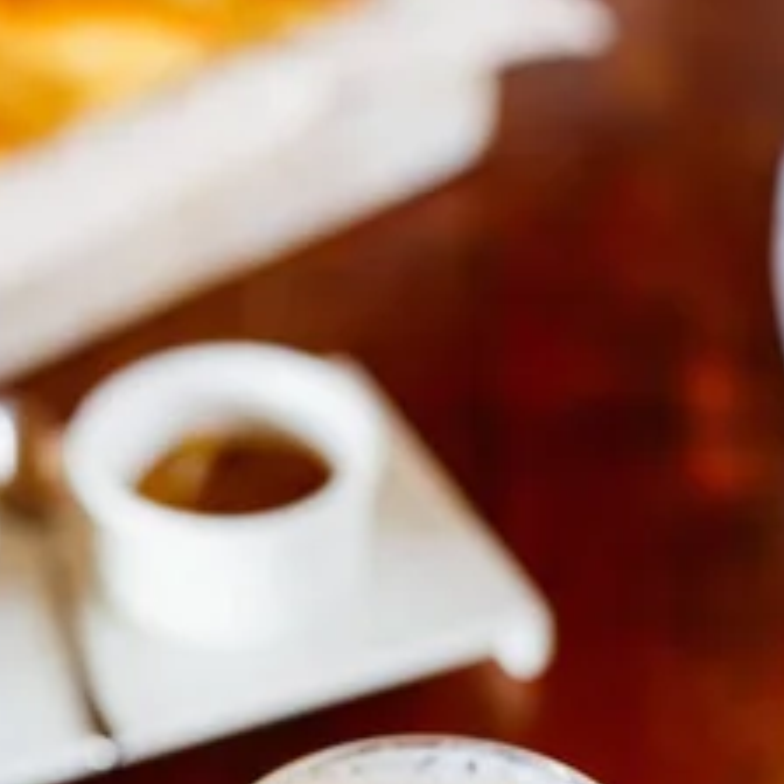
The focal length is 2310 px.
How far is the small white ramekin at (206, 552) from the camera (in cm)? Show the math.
Endpoints: (60, 454), (390, 454)
True size ≈ 8.9 cm
Apparent size = 390 - 60 = 330 px
Distance = focal length × true size / apparent size = 2310 × 8.9 / 330 = 62.3 cm
